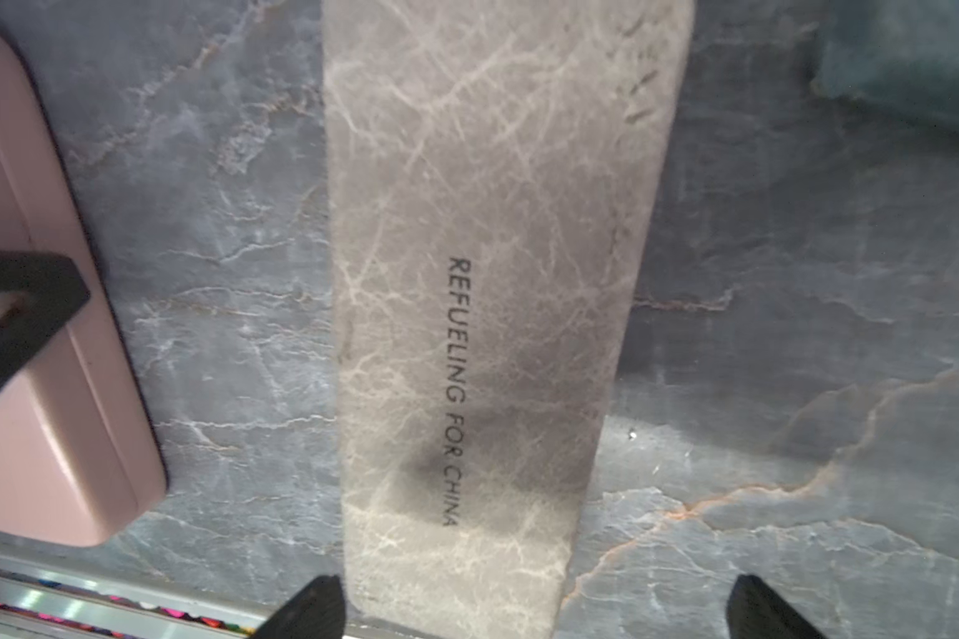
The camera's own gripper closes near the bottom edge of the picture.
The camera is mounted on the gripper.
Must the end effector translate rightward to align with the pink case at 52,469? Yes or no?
No

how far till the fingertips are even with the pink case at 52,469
0.050 metres

